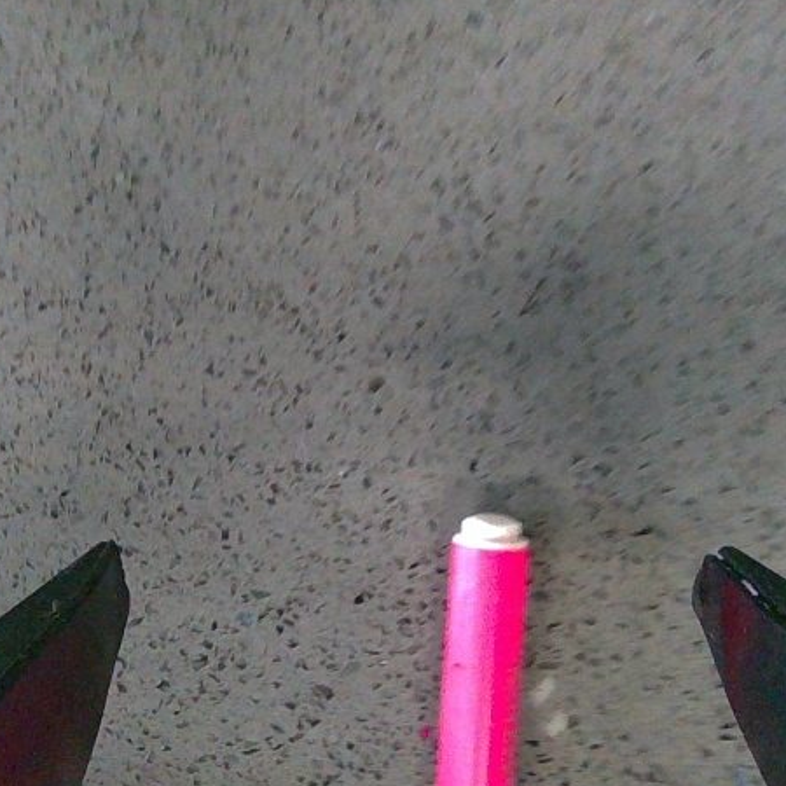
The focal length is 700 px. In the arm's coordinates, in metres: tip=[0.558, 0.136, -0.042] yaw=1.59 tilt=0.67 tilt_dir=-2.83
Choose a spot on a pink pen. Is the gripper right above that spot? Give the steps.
Pink pen: at (489, 554)
Going straight down, the gripper lands at: (429, 541)
Offset right in the image ≈ 0.013 m
Offset up in the image ≈ -0.001 m
Image right, in the arm's axes = (cos(yaw), sin(yaw)) = (cos(1.59), sin(1.59)) = (-0.019, 1.000)
Image up, in the arm's axes = (-sin(yaw), cos(yaw)) = (-1.000, -0.019)
Move = offset right × image right + offset up × image up = 0.013 × (-0.019, 1.000) + (-0.001) × (-1.000, -0.019) = (0.001, 0.013) m
New position = tip + move = (0.558, 0.136) + (0.001, 0.013) = (0.559, 0.149) m
Length of the move = √(0.001² + 0.013²) = 0.013 m
Lined up (within 0.02 m)? 0.013 < 0.02, so yes
